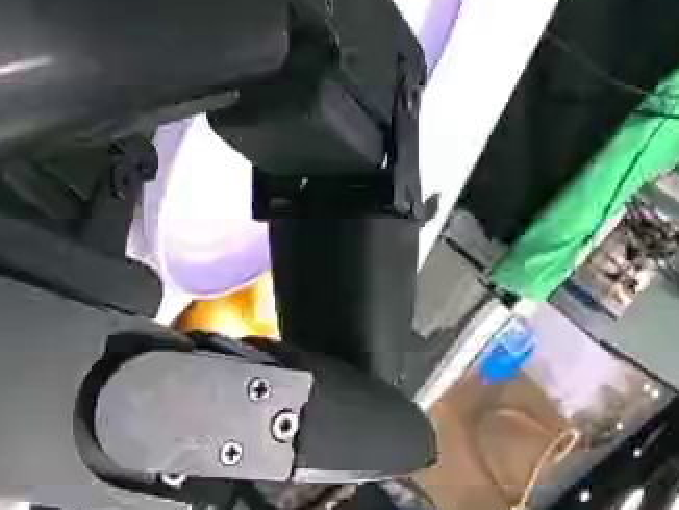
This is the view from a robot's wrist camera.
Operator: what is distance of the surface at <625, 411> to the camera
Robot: 21.1 ft
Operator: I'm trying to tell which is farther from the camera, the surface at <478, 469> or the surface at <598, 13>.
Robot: the surface at <478, 469>
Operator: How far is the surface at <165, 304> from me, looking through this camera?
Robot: 1.4 ft
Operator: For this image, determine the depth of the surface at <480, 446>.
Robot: 4.8 ft
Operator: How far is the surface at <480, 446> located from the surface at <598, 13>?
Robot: 2.8 ft
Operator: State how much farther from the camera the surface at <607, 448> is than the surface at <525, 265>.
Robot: 17.7 ft
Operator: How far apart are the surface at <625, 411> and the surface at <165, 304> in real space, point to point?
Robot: 21.4 ft
